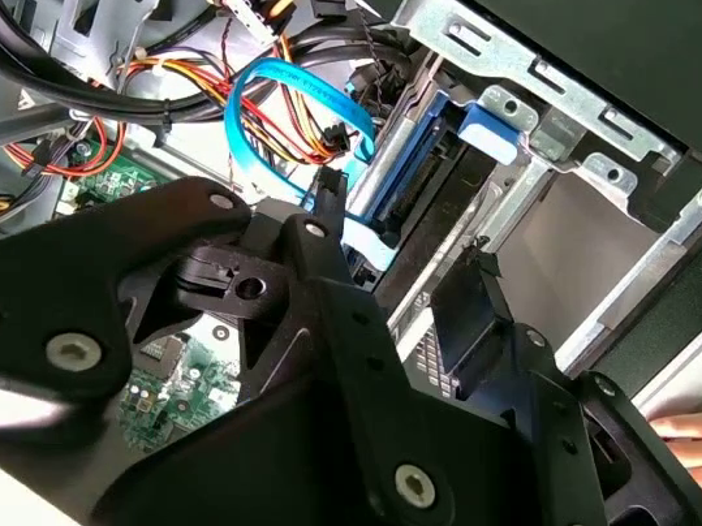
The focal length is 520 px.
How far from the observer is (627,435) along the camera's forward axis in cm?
10.1

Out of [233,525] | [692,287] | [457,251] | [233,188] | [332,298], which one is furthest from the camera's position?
[233,188]

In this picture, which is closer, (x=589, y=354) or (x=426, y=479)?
(x=426, y=479)

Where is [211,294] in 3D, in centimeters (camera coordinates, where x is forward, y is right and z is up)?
(10.6, -2.8, -0.7)

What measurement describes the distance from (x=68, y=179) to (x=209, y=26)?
121mm

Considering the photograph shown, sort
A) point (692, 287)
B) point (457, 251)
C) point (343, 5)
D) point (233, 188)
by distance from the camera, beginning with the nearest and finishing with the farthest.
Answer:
1. point (692, 287)
2. point (457, 251)
3. point (343, 5)
4. point (233, 188)

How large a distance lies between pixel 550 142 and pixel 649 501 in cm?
10.0

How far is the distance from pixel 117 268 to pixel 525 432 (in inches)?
2.82

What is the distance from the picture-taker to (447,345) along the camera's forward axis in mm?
137

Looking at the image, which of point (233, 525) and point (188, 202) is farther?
point (188, 202)

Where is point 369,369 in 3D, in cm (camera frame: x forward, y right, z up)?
(7.8, 0.3, -1.6)

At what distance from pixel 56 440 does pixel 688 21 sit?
5.79 inches

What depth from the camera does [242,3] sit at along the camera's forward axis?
0.123 m

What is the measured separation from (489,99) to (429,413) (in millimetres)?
93

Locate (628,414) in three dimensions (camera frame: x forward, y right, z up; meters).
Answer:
(0.106, 0.059, -0.032)

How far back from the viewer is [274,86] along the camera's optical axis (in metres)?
0.246

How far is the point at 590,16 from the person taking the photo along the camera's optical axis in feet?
0.385

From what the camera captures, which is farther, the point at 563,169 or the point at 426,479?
the point at 563,169

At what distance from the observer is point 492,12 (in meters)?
0.119

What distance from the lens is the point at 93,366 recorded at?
64 mm

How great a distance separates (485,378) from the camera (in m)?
0.118

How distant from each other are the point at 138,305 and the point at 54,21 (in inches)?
10.65

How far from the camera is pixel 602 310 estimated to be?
0.154 meters
